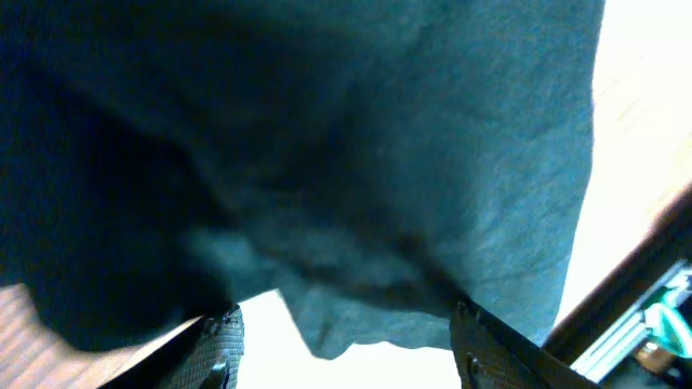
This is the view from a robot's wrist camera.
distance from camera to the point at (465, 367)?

about 4 inches

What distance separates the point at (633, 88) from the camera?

about 6 inches

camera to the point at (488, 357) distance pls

about 3 inches

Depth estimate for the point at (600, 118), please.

about 6 inches

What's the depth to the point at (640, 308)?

about 9 inches

